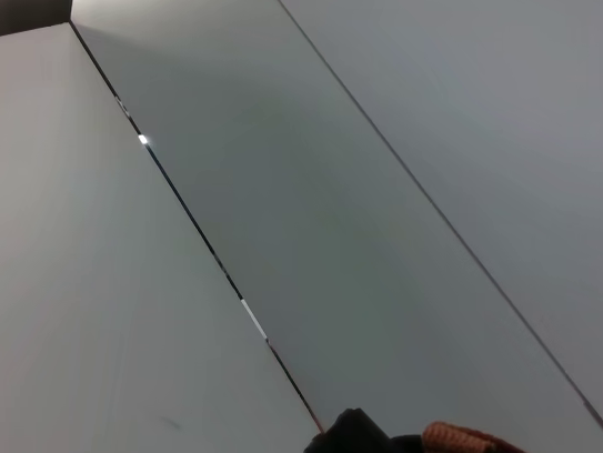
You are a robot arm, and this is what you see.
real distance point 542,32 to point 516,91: 46 millimetres
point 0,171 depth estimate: 902 millimetres
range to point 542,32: 473 millimetres
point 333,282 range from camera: 750 millimetres
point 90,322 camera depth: 839 millimetres
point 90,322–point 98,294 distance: 38 millimetres
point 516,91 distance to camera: 502 millimetres
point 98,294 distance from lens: 859 millimetres
